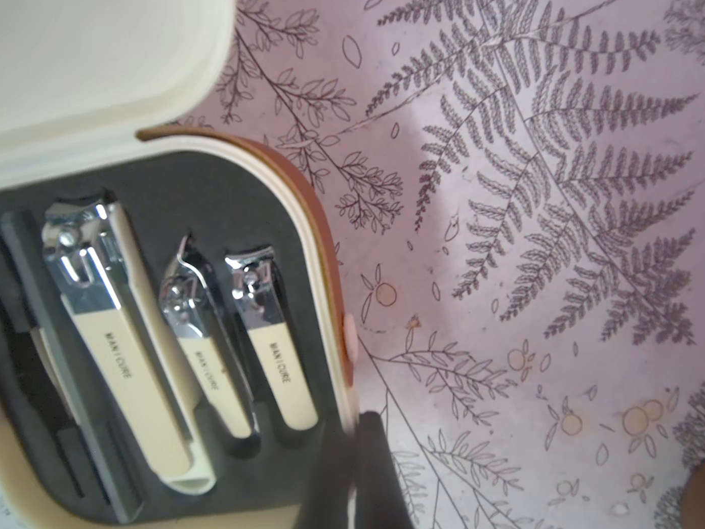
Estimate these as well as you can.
closer to viewer point [399, 314] vs point [288, 489]: point [288, 489]
point [70, 479] depth (millimeters): 104
point [664, 218] distance from viewpoint (millimeters): 124
closest to lens, point [181, 405] or point [638, 87]: point [181, 405]
point [430, 355] distance to camera (millimeters): 137
